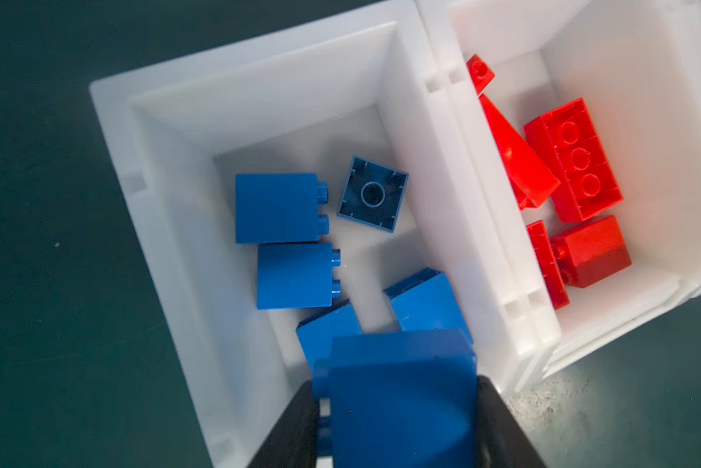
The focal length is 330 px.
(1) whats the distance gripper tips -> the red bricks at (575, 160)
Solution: 16.9 centimeters
